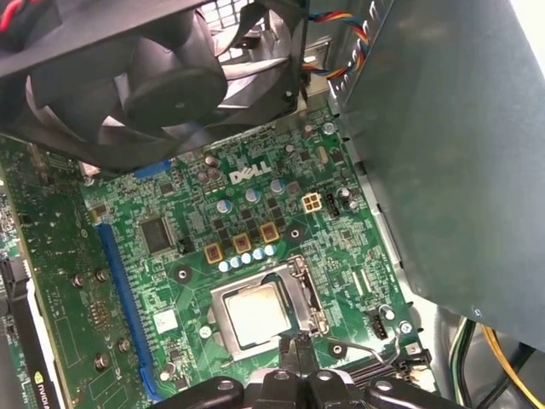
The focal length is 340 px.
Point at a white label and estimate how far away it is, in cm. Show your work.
Location: (260, 169)
Edge pixels: (230, 179), (268, 166)
Span in pixels = sqrt((268 - 230)^2 + (179 - 166)^2) = 40 px
True span ≈ 2.6 cm
Depth = focal length * true span / span in pixels = 340 * 2.6 / 40 = 22.1 cm
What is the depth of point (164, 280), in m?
0.214
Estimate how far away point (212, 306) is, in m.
0.209
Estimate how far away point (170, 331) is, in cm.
21.1
